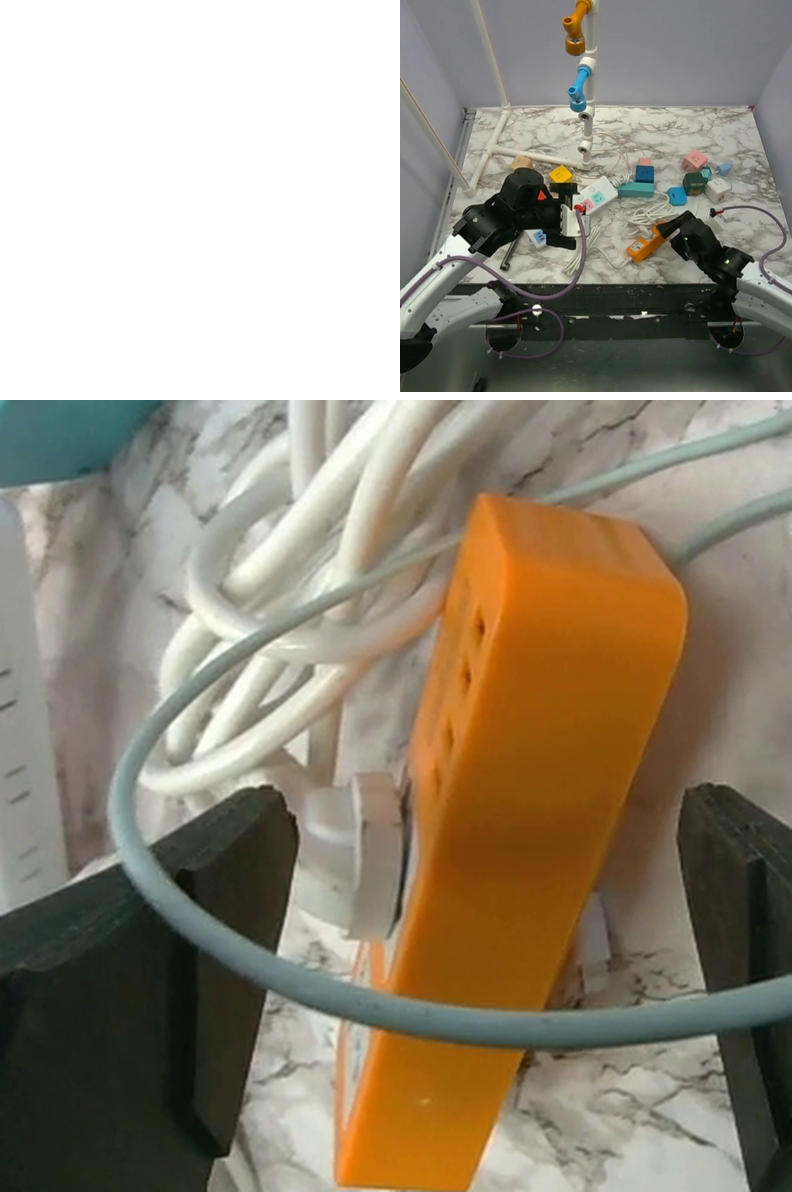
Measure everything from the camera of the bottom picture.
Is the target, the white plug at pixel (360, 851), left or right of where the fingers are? left
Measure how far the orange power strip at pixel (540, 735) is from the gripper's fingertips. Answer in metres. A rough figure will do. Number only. 0.02
